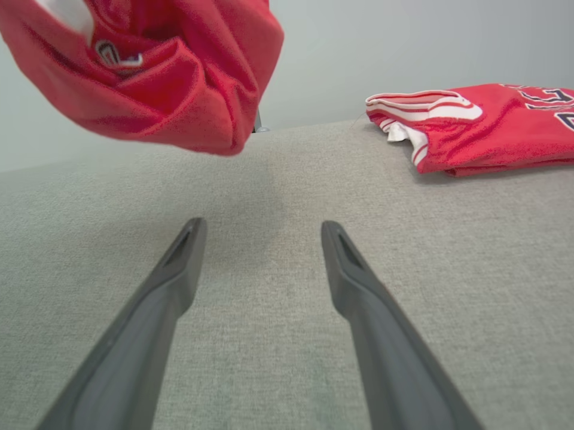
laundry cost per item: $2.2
Q1. What distance is there between the spot at 155,71 and the jersey at 495,125, in centimeters? Tell me briefly.
A1. Just about 27.4 cm.

Q2. Can you estimate how far pixel 342,329 is from pixel 281,175, in centimeters? Tell me briefly.
A2. approx 16.4 cm

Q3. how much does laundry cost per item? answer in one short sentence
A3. laundry costs $2.2 per item.

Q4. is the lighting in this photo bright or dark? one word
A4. bright

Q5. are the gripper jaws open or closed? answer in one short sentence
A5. the gripper is open.

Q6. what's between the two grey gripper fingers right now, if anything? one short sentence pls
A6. the gripper isn't holding anything.

Q7. Depth reading at the spot at 155,71, in centimeters? Tell me briefly.
A7. I'd say 10.8 cm.

